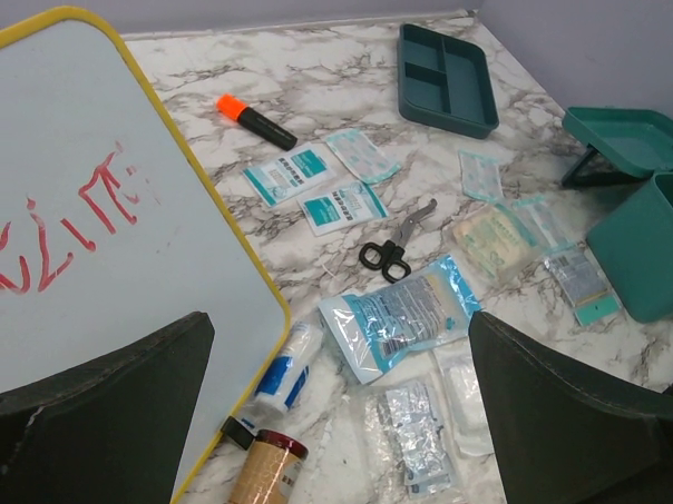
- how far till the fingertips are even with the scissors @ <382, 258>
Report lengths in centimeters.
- The along-axis distance from the fingertips to the scissors @ <382, 258> works out to 24.4 centimeters.
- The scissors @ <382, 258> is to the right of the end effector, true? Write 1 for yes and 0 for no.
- 1
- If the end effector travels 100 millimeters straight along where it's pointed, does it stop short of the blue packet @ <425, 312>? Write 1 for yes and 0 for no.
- 1
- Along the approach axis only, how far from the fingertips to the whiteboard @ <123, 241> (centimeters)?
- Projected onto the approach axis, the distance from the fingertips to the whiteboard @ <123, 241> comes to 9.5 centimeters.
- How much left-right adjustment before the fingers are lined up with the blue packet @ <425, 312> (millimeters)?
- With respect to the gripper tips, the lateral displacement of the blue packet @ <425, 312> is 75 millimeters to the right.
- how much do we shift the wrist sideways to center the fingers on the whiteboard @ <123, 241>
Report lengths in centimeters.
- The left/right displacement of the whiteboard @ <123, 241> relative to the tool tip is 13.3 centimeters to the left.
